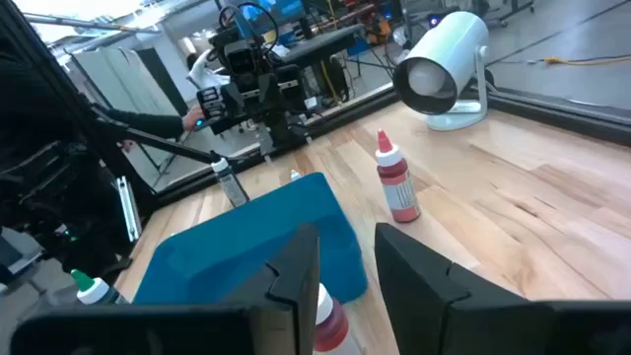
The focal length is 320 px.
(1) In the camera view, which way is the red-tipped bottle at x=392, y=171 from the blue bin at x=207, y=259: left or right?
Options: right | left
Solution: right
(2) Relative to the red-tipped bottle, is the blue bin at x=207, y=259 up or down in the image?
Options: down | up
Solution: down
